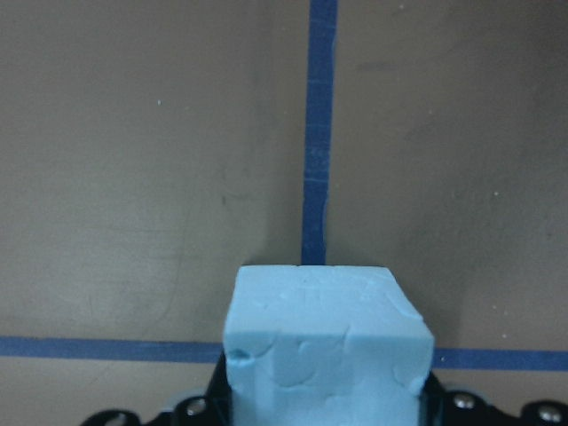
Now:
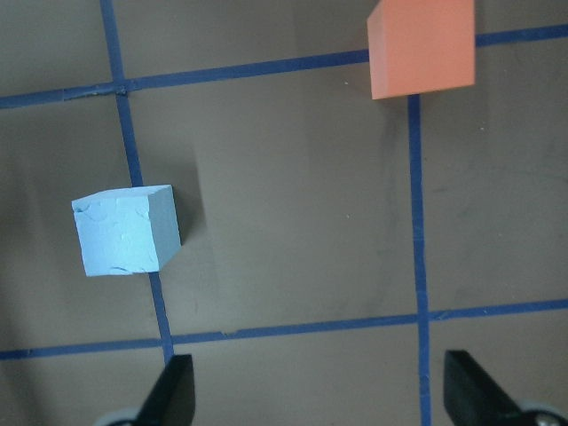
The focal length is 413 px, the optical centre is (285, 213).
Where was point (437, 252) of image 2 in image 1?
[352, 214]
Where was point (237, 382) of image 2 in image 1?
out of view
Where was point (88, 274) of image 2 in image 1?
out of view
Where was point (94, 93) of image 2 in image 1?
out of view
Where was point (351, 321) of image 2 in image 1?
[157, 343]
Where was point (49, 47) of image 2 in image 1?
out of view
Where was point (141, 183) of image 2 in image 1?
out of view
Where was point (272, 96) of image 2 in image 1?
out of view
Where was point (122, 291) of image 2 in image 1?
out of view
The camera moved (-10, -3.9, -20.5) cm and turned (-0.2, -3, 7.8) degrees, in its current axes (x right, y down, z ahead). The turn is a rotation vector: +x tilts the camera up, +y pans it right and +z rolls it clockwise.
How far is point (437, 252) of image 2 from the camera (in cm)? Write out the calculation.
Match in image 1: (352, 214)
Lens distortion: small
Corrected for the turn = (352, 214) rotated by (0.2, 3, -7.8) degrees = (374, 202)
Shift in x = 374 − 437 = -63 px
Pixels from centre = 374 − 285 = 89 px
Depth = (focal length × move right − pixels from centre × move ahead) ÷ shift = (413 × (-10) − 89 × (-20.5)) ÷ (-63) = (-4130 − (-1824.5)) ÷ (-63) = -2305.5 ÷ (-63) = 36.6 cm
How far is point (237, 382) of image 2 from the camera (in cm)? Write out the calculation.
Match in image 1: out of view, so can't triangulate
Estimated depth ≈ 40.5 cm
